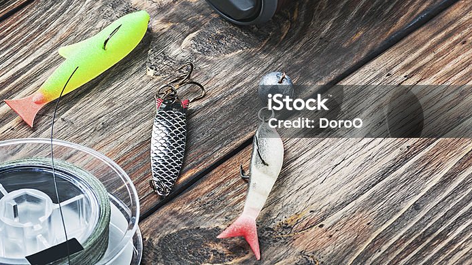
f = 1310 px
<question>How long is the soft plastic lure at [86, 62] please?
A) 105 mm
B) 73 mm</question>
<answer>B) 73 mm</answer>
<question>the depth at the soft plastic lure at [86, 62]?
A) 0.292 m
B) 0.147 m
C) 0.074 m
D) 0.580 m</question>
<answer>D) 0.580 m</answer>
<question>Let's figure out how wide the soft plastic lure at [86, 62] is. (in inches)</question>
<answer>0.7 in</answer>
